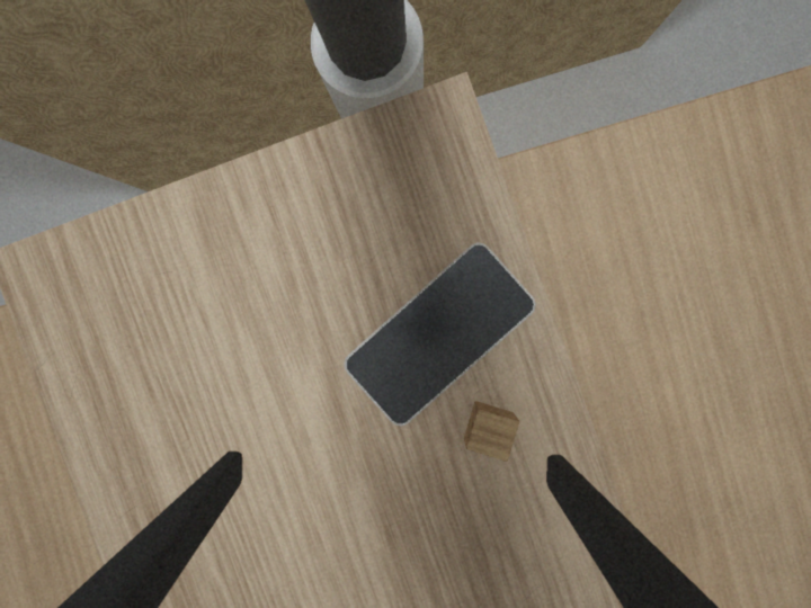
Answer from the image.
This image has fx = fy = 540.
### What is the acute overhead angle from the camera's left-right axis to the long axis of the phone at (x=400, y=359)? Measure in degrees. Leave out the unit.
42

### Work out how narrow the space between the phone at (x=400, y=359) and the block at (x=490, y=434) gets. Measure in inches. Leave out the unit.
0.9

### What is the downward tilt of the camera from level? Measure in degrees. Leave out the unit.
87

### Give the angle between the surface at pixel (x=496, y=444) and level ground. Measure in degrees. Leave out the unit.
0

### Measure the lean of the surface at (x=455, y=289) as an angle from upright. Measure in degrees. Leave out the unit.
90

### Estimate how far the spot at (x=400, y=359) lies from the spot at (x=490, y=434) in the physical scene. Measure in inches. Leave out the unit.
3.6

